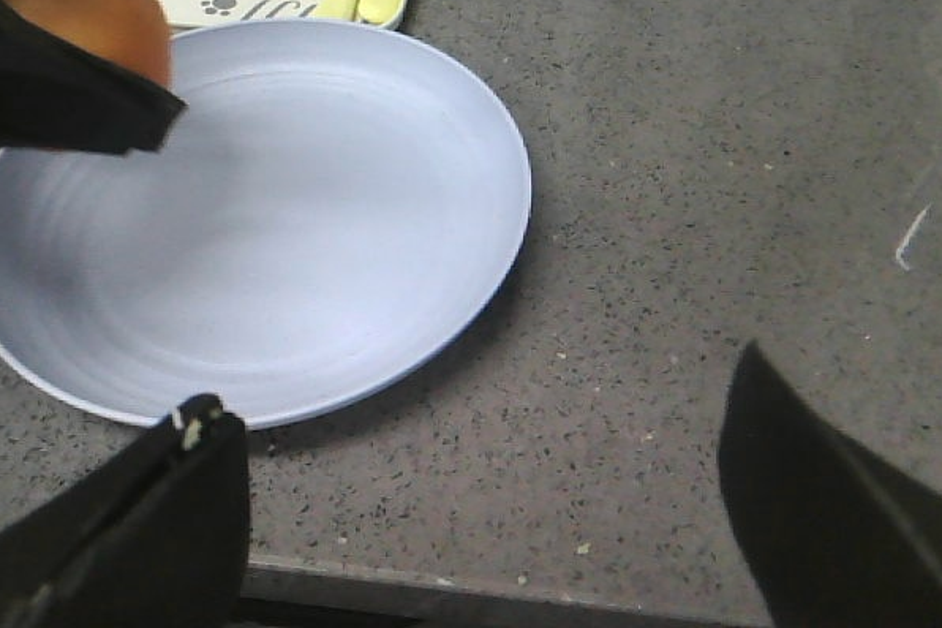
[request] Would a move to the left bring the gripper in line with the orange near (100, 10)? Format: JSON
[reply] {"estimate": true}
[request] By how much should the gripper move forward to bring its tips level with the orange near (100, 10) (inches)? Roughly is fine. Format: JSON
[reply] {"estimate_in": 5}
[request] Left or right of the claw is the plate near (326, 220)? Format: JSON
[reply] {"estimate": "left"}
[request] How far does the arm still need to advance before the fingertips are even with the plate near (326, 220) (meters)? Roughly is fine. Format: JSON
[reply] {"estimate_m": 0.23}
